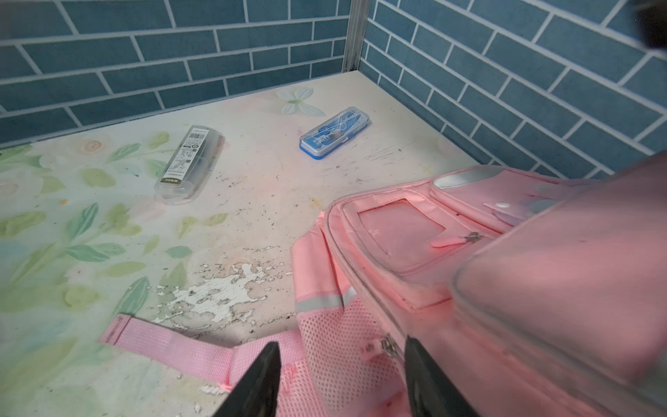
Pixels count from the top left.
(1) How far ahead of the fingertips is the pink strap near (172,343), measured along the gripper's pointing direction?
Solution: The pink strap near (172,343): 9.1 centimeters.
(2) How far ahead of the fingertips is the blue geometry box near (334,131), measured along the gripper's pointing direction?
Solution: The blue geometry box near (334,131): 38.7 centimeters.
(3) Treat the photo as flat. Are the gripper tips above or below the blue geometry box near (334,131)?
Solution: In the photo, the gripper tips are below the blue geometry box near (334,131).
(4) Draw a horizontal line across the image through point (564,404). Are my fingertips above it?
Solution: Yes.
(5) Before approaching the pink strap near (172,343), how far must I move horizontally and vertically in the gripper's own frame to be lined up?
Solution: Go 15.9 centimeters left and 11.5 centimeters down.
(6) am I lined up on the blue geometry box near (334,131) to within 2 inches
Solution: yes
